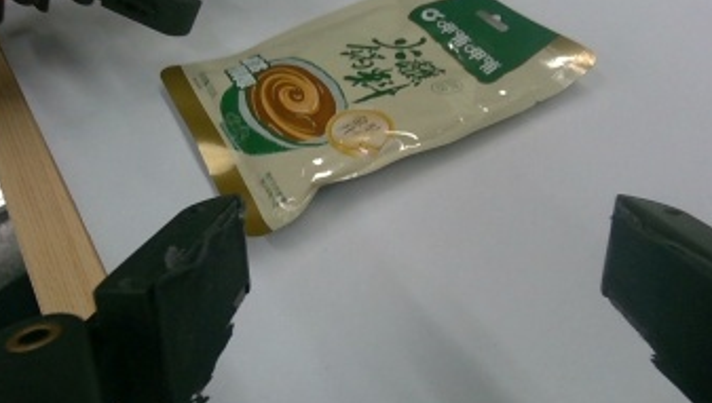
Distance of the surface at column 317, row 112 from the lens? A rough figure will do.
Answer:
21 centimetres
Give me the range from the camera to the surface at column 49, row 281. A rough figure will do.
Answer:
20 centimetres
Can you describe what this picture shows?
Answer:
A beige and green food packet with gold ends lies on a white surface, with dark gripper jaws in the foreground and a strip of wood at the left.
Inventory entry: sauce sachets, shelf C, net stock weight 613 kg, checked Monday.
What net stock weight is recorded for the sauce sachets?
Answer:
The recorded net stock weight is 613 kg.
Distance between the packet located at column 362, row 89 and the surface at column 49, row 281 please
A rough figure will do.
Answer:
16 centimetres
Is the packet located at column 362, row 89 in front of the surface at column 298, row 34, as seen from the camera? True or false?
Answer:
true
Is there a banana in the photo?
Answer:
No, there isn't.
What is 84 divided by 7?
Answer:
84 divided by 7 is 12.
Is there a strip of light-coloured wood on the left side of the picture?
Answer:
Yes, there is.
